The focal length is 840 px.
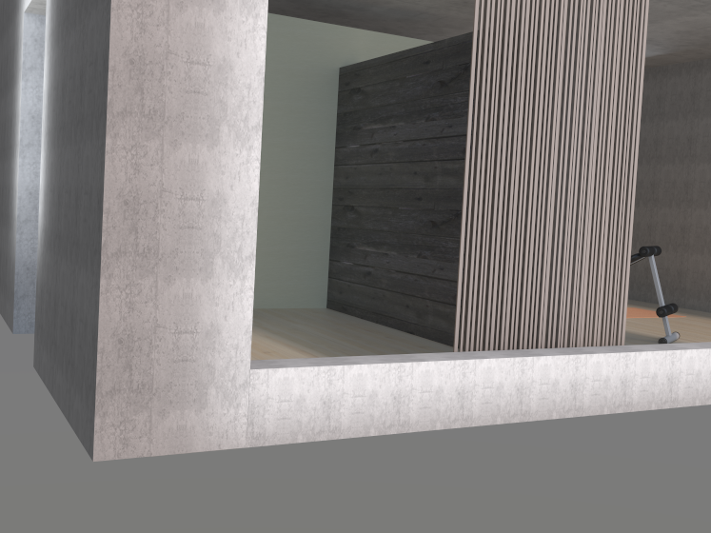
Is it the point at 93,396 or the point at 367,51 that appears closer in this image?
the point at 93,396

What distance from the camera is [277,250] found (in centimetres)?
736

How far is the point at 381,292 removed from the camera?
6717 millimetres

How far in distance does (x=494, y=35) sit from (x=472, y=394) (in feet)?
5.58

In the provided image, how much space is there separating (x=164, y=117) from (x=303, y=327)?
3.40 meters

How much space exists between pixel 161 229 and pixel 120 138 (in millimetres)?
356

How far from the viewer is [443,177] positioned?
5931mm

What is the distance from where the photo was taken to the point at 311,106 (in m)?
7.39

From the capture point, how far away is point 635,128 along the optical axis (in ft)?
14.5

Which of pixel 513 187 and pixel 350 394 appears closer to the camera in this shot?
pixel 350 394

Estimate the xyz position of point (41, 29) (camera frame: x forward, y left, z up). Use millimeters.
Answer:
(5604, 2054, 1556)

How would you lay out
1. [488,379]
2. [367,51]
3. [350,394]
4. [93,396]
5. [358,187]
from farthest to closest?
[367,51] → [358,187] → [488,379] → [350,394] → [93,396]

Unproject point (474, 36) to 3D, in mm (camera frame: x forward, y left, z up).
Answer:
(3919, -558, 1077)

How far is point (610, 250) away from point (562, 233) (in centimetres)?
35

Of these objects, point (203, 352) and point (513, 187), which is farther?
point (513, 187)

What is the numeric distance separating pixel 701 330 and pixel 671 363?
331 centimetres

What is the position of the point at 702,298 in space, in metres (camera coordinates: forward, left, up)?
(9.08, -3.80, -0.35)

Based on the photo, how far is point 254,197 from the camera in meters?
3.27

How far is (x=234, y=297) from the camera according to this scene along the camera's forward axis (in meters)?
3.27

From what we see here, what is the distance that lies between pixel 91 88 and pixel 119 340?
982mm

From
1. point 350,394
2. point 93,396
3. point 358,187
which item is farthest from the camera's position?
point 358,187

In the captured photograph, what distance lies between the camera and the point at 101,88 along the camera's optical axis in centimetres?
310

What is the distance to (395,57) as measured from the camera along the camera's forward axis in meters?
6.57
